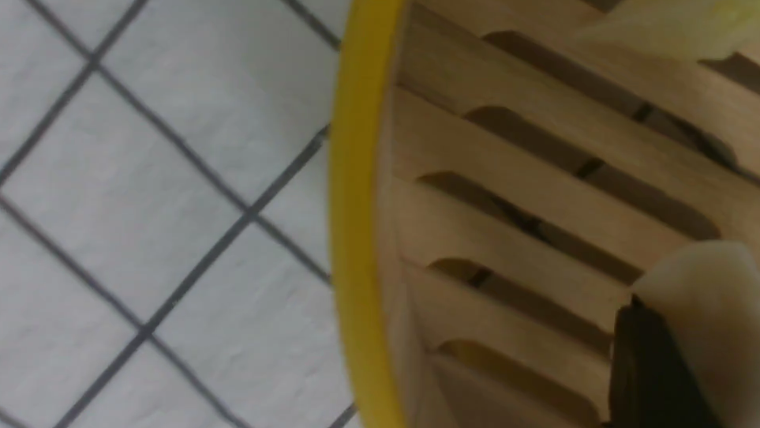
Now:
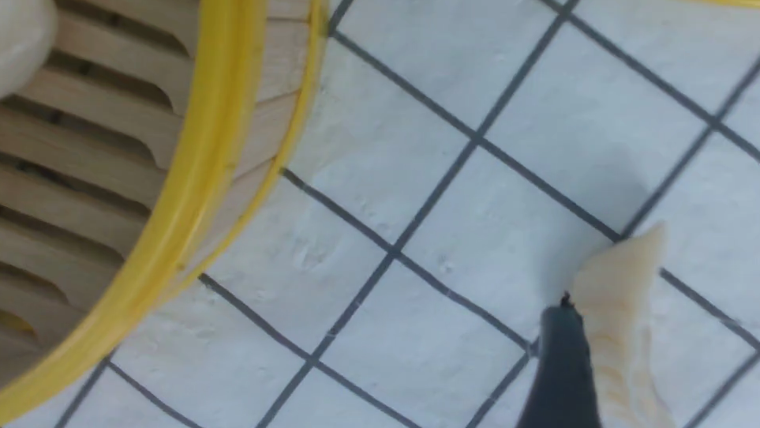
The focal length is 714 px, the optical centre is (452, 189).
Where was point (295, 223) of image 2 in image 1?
out of view
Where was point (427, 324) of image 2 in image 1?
out of view
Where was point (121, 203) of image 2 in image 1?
out of view
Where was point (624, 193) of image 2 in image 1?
out of view
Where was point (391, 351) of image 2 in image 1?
out of view
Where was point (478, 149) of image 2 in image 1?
out of view
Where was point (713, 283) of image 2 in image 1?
out of view
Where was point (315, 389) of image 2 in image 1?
out of view
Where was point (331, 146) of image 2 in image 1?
out of view
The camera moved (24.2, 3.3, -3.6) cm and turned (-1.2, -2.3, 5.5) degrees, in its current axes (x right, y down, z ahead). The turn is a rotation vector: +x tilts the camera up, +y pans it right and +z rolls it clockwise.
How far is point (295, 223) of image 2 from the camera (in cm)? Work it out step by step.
Same point in image 1: out of view, so can't triangulate
Depth by eye ≈ 20.0 cm
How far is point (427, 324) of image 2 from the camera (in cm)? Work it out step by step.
Same point in image 1: out of view, so can't triangulate
Depth by eye ≈ 20.3 cm
